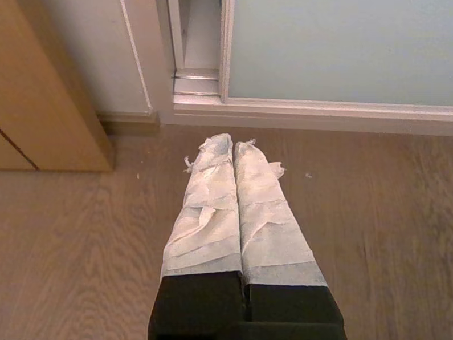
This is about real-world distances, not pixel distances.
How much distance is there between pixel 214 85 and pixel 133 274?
0.429 meters

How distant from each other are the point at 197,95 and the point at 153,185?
214 millimetres

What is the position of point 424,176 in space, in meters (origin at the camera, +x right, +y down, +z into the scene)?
(0.419, 0.013, 0.827)

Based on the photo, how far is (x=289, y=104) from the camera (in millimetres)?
803

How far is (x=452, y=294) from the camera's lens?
727 mm

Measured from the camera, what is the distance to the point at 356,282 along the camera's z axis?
0.725 m

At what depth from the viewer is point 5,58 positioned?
1.441 ft

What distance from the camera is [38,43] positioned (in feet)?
1.375

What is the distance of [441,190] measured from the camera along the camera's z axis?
2.673ft

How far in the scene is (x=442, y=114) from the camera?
2.675 ft

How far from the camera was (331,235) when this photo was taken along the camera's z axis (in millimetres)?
760

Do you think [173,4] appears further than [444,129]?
No

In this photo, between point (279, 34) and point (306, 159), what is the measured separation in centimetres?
30.1

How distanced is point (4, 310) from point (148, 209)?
326 mm

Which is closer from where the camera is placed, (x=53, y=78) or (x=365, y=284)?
(x=53, y=78)

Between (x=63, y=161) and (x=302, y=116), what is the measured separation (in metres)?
0.511

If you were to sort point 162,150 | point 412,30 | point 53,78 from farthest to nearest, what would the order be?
point 162,150 > point 412,30 > point 53,78

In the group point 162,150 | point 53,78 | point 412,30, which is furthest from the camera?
point 162,150

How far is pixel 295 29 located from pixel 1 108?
1.581 ft

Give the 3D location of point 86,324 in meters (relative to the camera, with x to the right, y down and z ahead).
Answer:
(-0.257, 0.283, 0.664)

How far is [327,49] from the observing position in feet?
2.134

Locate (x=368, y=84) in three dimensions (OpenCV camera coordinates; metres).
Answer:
(0.275, -0.168, 0.749)

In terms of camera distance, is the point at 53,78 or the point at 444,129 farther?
the point at 444,129
